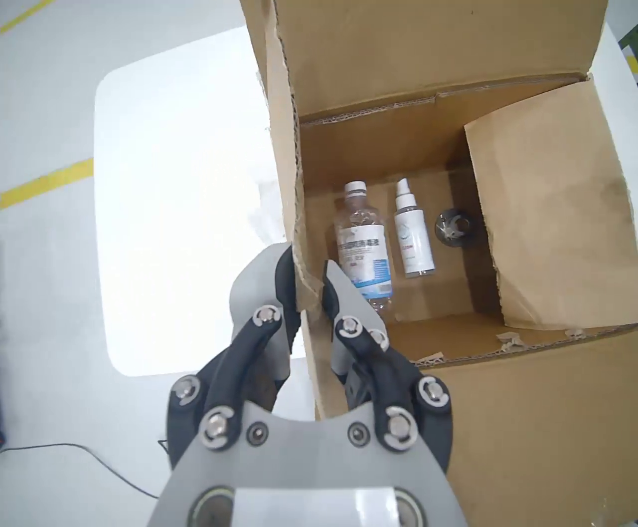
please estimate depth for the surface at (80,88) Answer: 117.7cm
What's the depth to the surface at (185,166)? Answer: 40.0cm
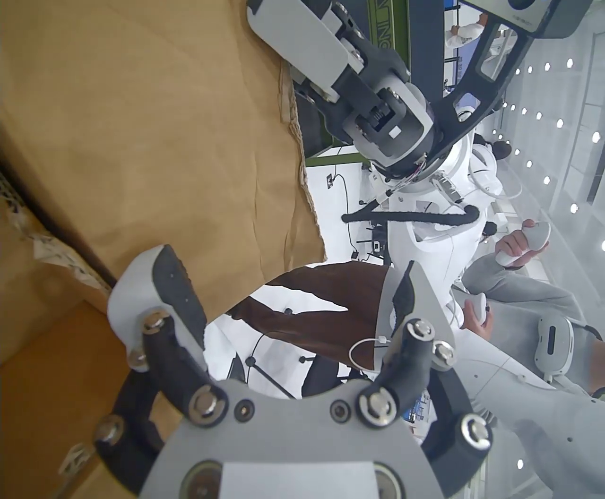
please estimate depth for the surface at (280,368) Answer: 171.8cm
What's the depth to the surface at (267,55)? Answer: 11.9cm
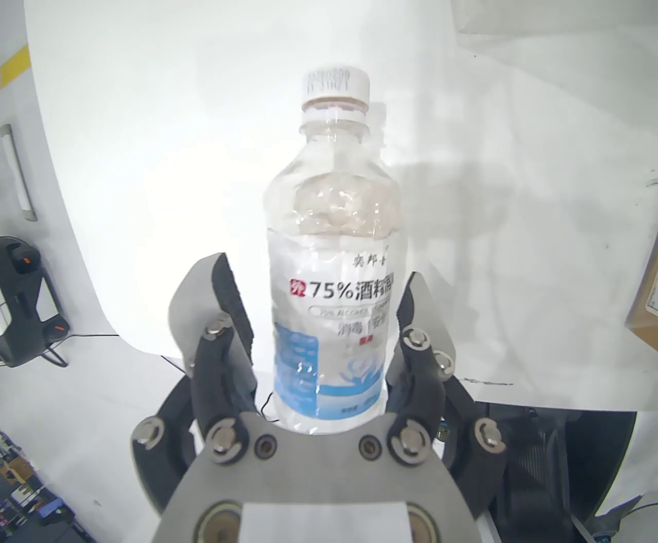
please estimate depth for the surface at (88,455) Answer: 190.1cm
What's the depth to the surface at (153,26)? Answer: 14.9cm
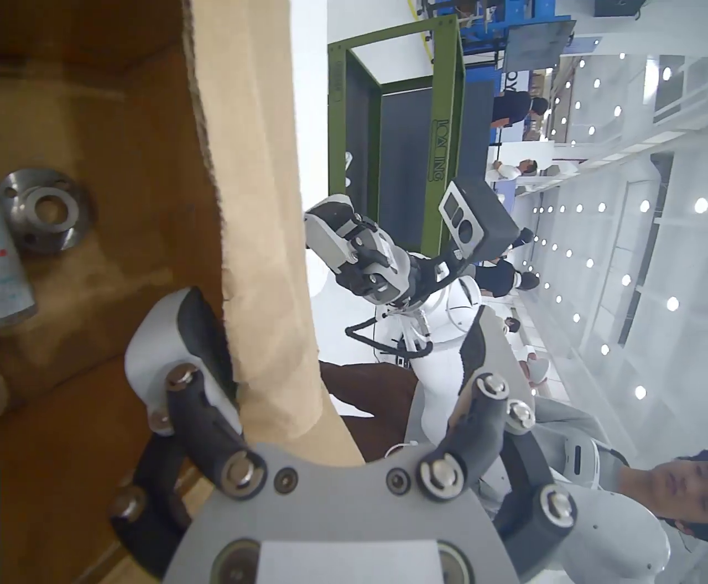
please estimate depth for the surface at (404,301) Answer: 28.8cm
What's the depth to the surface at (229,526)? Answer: 5.1cm
